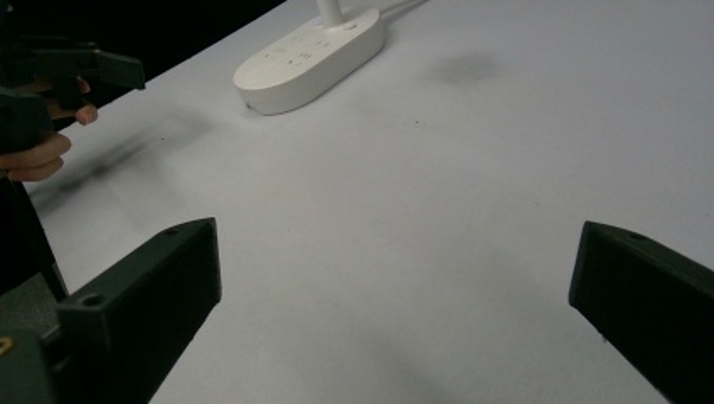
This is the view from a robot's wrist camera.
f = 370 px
[request] Tell me how far into the scene pixel column 602, row 344 sits, measured from the camera.
a. 14.9cm
b. 22.8cm
[reply] a.
[request] Tell me how far into the scene pixel column 399, row 22 sits, measured from the camera.
a. 18.4cm
b. 43.0cm
c. 28.1cm
[reply] b.
[request] Tell me how far into the scene pixel column 251, row 332 sits, measured from the camera.
a. 19.9cm
b. 28.4cm
[reply] a.
[request] Tell me how far into the scene pixel column 423, row 335 sits, measured from the camera.
a. 34.3cm
b. 24.3cm
c. 17.2cm
[reply] c.
[request] Tell me how far into the scene pixel column 142, row 130 sits, measured from the camera.
a. 42.3cm
b. 21.6cm
[reply] a.
[request] Tell me how far into the scene pixel column 558, row 344 sits, measured from the camera.
a. 15.3cm
b. 7.2cm
[reply] a.
